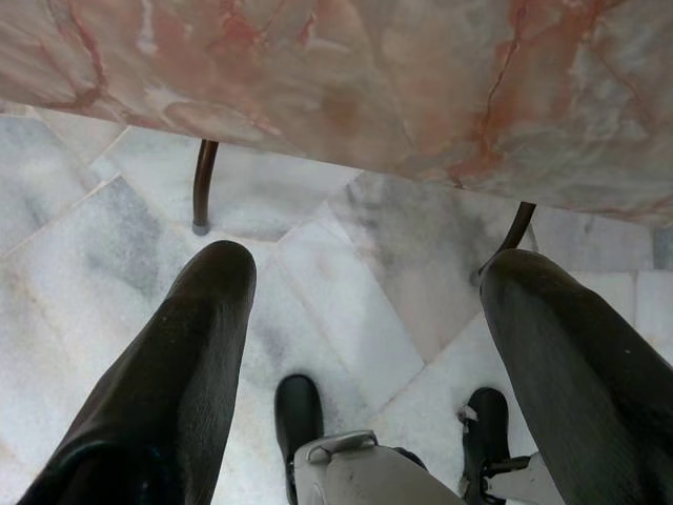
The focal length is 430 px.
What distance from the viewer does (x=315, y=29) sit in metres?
0.290

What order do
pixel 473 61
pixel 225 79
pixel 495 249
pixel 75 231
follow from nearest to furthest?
pixel 473 61 → pixel 225 79 → pixel 75 231 → pixel 495 249

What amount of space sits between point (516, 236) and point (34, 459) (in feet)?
2.455

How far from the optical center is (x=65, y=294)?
629 mm

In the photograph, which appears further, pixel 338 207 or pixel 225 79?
pixel 338 207

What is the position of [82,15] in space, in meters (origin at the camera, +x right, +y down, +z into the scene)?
(-0.188, -0.175, 0.303)

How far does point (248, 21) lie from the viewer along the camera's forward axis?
0.290 m

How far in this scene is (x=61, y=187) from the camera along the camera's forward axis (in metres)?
0.653

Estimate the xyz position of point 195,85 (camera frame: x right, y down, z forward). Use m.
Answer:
(-0.128, -0.149, 0.367)

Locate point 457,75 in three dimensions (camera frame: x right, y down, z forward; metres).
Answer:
(0.088, -0.136, 0.316)

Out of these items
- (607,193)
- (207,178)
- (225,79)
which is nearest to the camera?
(225,79)

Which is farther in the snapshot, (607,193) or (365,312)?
(365,312)

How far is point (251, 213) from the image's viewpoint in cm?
68.5

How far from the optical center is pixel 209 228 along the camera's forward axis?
67.2 centimetres

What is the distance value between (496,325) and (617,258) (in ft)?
2.743

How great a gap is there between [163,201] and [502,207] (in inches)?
22.72

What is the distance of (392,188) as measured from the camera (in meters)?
0.730

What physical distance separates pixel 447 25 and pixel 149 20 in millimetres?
209

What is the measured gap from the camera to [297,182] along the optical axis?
0.705m

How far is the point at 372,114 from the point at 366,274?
0.356 m

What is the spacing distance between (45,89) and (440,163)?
1.297 feet

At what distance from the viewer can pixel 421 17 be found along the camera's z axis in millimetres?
270
